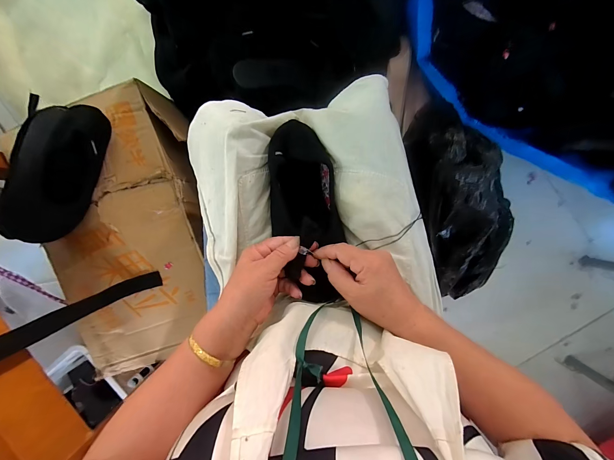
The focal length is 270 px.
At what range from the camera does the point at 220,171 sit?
0.369 metres

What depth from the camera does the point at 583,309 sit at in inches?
31.35

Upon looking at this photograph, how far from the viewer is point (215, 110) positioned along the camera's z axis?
0.386m

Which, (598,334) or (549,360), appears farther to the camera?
(549,360)

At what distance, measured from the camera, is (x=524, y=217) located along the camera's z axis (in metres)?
0.879

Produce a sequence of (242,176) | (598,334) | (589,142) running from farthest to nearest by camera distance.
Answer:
(598,334) > (589,142) > (242,176)

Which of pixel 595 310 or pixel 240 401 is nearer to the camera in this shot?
pixel 240 401

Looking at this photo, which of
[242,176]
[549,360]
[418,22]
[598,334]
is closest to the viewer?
[242,176]

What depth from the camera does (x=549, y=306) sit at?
0.865 m

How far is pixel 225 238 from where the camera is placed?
0.376 meters

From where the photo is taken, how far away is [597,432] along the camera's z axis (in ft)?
2.649

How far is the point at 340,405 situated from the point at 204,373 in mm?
151

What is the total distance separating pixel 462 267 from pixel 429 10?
556 millimetres

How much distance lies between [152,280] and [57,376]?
0.406m

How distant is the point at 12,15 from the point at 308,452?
1308 millimetres

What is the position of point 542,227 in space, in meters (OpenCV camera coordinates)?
(0.747, -0.008, 0.859)

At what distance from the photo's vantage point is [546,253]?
0.859 m

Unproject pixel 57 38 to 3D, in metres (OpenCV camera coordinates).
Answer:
(-0.734, -0.565, 0.797)

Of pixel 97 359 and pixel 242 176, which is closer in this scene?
pixel 242 176

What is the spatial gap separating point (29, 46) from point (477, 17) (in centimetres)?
120.0

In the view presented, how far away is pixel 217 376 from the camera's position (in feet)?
0.948

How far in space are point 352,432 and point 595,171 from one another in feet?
2.865

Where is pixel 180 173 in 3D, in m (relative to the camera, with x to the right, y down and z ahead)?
(-0.261, -0.116, 0.557)
